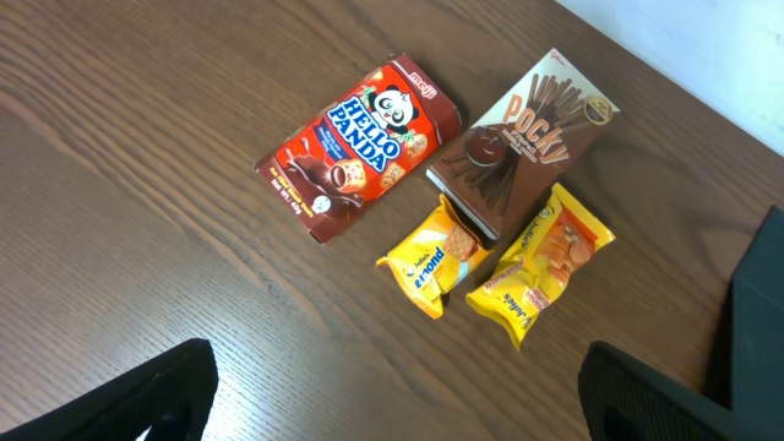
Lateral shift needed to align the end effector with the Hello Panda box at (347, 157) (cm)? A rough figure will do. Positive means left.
+3

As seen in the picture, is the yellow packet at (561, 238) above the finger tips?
yes

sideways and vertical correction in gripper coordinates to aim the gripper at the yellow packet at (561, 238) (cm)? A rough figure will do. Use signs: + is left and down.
[-13, +7]

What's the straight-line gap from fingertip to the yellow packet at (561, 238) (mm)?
239

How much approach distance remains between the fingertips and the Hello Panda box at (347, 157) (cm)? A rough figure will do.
20

